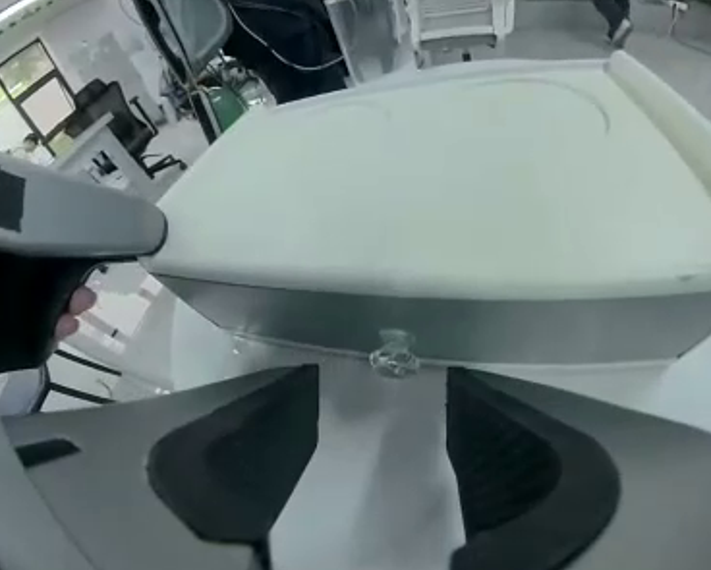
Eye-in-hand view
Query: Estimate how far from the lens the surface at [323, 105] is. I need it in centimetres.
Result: Roughly 15.0 cm.
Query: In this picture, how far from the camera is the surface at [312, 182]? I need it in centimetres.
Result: 11.3 cm.
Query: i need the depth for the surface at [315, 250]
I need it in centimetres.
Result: Around 9.3 cm.
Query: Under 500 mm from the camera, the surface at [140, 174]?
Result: no
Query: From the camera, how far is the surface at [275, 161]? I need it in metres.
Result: Depth: 0.129 m.
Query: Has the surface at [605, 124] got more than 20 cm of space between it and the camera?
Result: no
